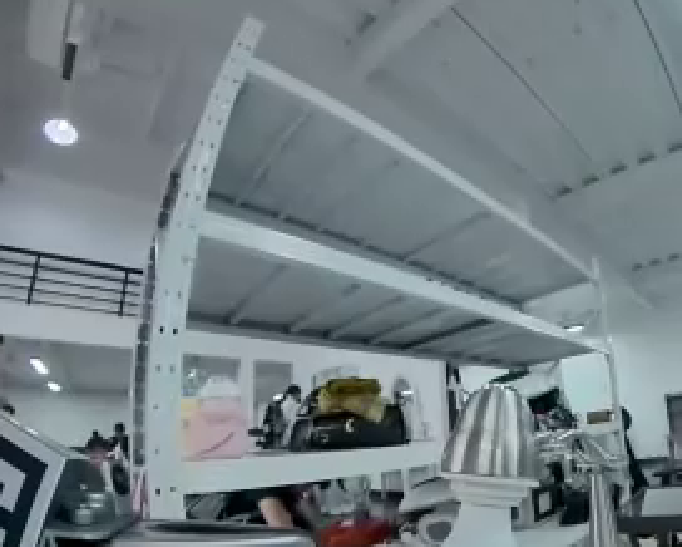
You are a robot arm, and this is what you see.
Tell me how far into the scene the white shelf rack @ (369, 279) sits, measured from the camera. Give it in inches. ~35.1 inches
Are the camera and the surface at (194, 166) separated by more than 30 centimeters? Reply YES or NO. YES
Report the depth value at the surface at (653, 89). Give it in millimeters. ~1656 millimeters
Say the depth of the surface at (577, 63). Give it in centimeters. ~170.9 centimeters
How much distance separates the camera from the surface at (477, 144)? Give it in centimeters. ~239.1 centimeters
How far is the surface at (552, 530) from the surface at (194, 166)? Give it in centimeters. ~152.9 centimeters
